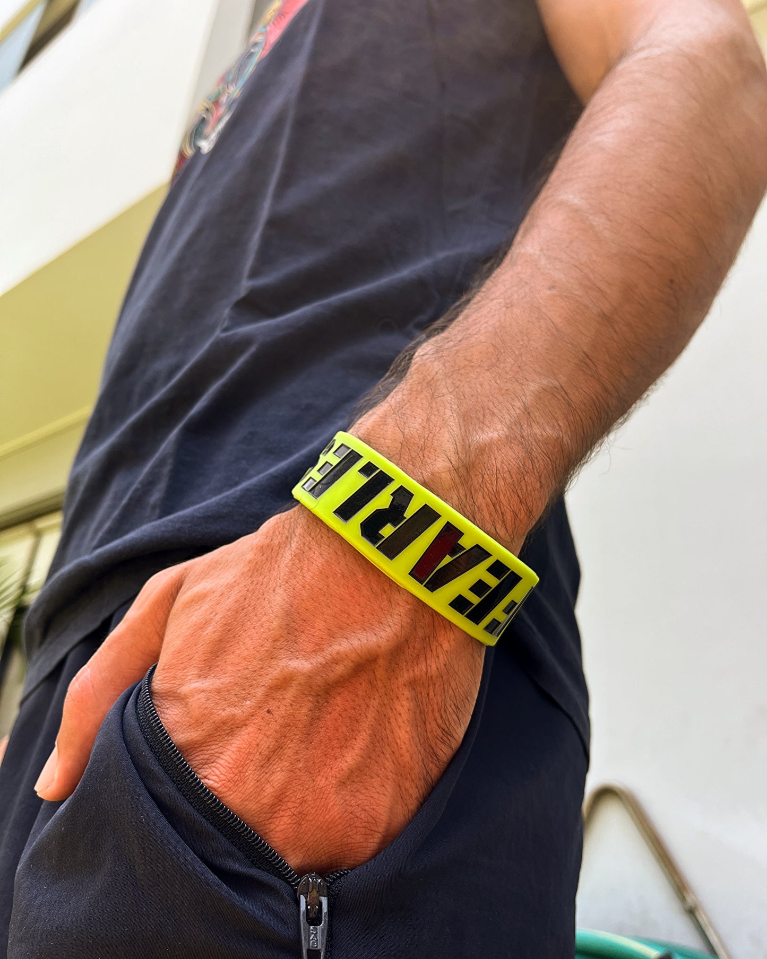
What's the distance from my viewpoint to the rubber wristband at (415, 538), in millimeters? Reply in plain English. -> The rubber wristband at (415, 538) appears at a camera distance of 179 mm.
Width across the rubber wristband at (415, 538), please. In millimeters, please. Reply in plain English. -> Side to side, the width of the rubber wristband at (415, 538) is about 23 mm.
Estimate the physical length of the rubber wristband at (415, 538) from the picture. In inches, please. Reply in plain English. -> The longest visible dimension of the rubber wristband at (415, 538) is 2.5 in.
